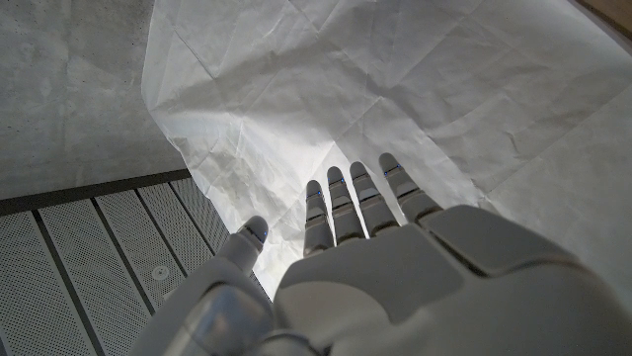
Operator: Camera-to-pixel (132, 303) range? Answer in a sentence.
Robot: I'd say 100.9 cm.
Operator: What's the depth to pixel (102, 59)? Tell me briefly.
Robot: Around 84.9 cm.
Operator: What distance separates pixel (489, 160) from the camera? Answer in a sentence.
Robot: I'd estimate 34.5 cm.
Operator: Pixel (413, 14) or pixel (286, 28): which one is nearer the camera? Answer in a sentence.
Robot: Pixel (413, 14) is closer.
